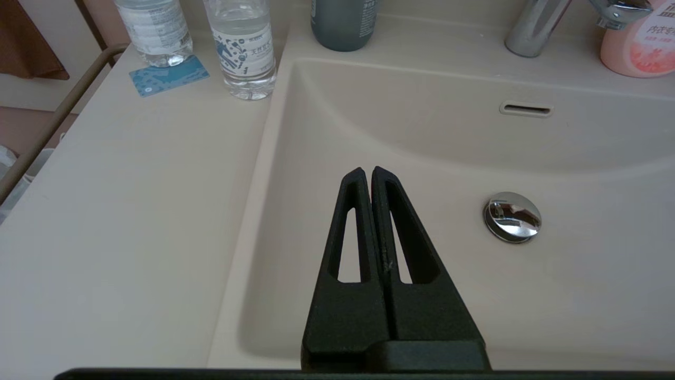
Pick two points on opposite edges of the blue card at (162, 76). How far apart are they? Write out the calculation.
Actual size ≈ 8.8 cm
Opposite edges: (134, 85), (202, 64)
Size in the image = √((202 − 134)² + (85 − 64)²) = 71 px
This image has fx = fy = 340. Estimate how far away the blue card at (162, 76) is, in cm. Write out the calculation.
Distance from the camera = focal length × actual size / size in the image = 340 × 8.8 / 71 = 42.1 cm
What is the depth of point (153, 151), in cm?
37.4
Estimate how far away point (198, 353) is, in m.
0.263
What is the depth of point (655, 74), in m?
0.409
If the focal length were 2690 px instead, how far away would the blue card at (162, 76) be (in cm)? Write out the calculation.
Distance from the camera = focal length × actual size / size in the image = 2690 × 8.8 / 71 = 333.4 cm
